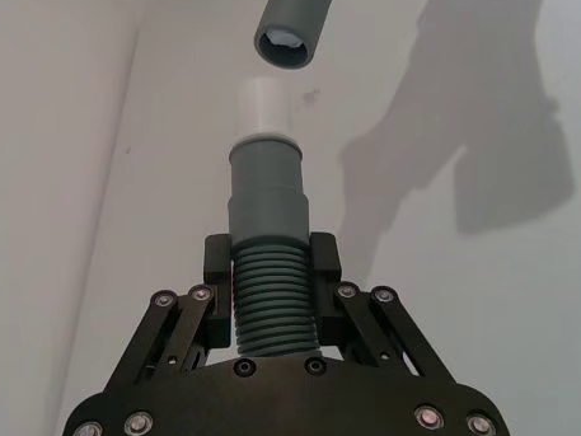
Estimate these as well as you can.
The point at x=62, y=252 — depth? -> Roughly 0.574 meters.
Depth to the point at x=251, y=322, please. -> The depth is 0.154 meters.
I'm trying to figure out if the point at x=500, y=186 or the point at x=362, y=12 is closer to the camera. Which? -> Should be the point at x=500, y=186.
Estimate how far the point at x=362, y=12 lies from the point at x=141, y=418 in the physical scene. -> It comes to 0.477 meters.
